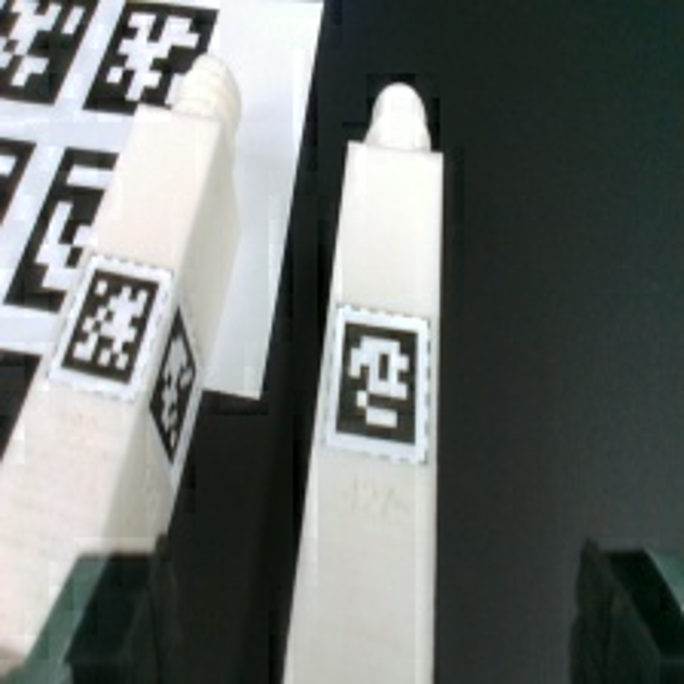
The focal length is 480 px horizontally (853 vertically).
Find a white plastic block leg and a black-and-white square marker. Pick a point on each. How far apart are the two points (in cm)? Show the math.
White plastic block leg: pixel (364, 593), depth ≈ 10.4 cm
Black-and-white square marker: pixel (380, 398), depth ≈ 12.2 cm
Offset in the image plane ≈ 2.3 cm
Depth offset = 12.2 - 10.4 = 1.8 cm
Straight-line distance = √(offset in the image plane² + depth offset²) = √(2.3² + 1.8²) = 2.9 cm
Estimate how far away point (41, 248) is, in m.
0.184
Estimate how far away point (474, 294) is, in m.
0.173
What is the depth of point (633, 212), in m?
0.185
